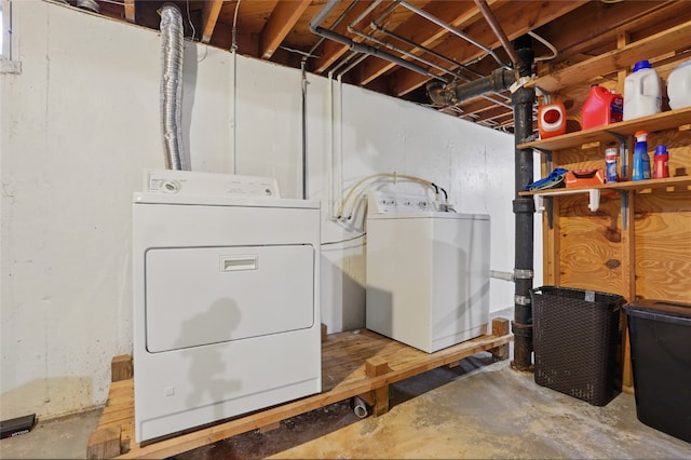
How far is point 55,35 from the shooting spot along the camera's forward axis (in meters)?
1.76

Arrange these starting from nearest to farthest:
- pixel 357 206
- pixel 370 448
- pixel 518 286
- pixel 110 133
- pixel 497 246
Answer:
pixel 370 448
pixel 110 133
pixel 518 286
pixel 357 206
pixel 497 246

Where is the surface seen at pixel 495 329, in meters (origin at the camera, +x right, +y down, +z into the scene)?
(1.16, 0.78, 2.52)

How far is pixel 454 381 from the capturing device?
222 cm

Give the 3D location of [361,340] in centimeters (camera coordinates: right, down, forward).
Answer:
(12, 83, 243)

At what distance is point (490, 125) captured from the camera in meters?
3.89

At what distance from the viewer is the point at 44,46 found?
1736 millimetres

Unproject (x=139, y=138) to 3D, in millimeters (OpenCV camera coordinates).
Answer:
(-1255, -557, 1978)

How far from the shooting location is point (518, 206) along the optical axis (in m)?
2.33

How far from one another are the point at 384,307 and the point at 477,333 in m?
0.72

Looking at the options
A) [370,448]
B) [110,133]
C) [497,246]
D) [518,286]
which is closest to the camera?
[370,448]

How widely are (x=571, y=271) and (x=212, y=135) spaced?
2.70m

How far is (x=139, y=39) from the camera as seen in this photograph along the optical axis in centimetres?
198

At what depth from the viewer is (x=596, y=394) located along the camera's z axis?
185 centimetres

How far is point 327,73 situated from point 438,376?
250 centimetres

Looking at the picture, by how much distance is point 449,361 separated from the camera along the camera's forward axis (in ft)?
6.89

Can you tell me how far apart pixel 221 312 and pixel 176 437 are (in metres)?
0.52

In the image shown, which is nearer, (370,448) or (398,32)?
(370,448)

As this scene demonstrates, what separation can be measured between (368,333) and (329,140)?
1.58 m

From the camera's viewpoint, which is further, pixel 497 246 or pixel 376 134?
pixel 497 246

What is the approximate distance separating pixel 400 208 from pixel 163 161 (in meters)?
1.76

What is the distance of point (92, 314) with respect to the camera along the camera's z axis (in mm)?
1841

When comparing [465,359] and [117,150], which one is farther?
[465,359]
